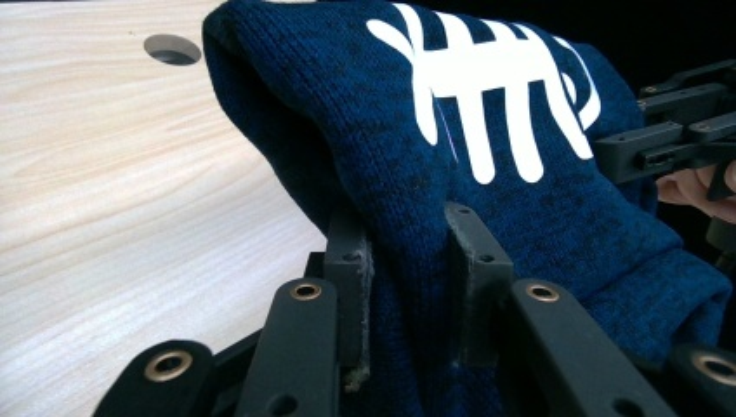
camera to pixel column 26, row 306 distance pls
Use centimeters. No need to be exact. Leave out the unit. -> 20
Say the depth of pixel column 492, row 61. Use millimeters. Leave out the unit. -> 128
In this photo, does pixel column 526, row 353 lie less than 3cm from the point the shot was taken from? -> no
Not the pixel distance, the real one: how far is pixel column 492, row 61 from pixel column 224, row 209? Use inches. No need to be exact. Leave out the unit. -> 9
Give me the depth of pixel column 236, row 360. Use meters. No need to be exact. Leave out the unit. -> 0.07
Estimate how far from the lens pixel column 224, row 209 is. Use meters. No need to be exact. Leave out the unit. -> 0.28
